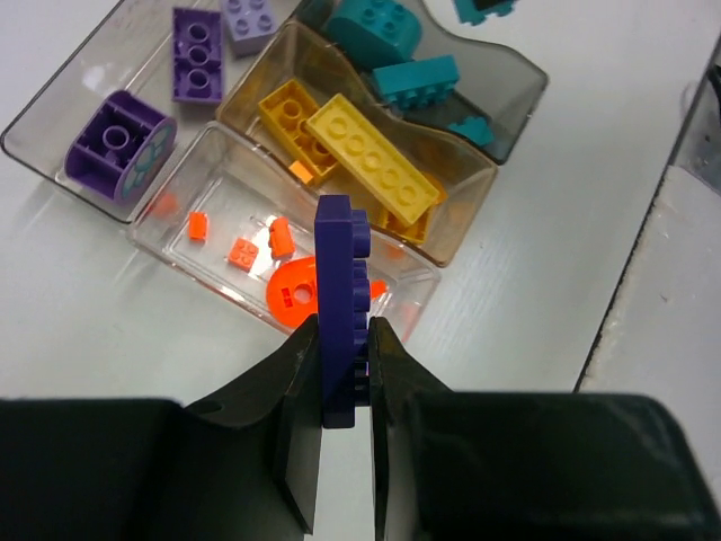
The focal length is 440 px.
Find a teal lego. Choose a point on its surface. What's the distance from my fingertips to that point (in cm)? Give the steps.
Where the fingertips would meet: at (346, 325), depth ≈ 14.9 cm
Teal lego: at (411, 85), depth ≈ 30.7 cm
Ahead = object depth - fingertip depth = 30.7 - 14.9 = 15.8 cm
Right of the fingertips ≈ 4.0 cm
Down from the fingertips ≈ -15.0 cm
Straight-line distance = √(ahead² + right² + down²) = √(15.8² + 4.0² + (-15.0)²) = 22.2 cm
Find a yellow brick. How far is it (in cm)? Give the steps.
Position in the image: (339, 124)
Edge pixels: (321, 108), (424, 211)
Apparent size = √((424 - 321)² + (211 - 108)²) = 146 px
Physical size ≈ 9.6 cm
Distance = focal length × physical size / apparent size = 440 × 9.6 / 146 = 28.9 cm
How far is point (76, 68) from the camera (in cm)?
26.8
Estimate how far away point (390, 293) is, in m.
0.32
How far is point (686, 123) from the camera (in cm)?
41.4
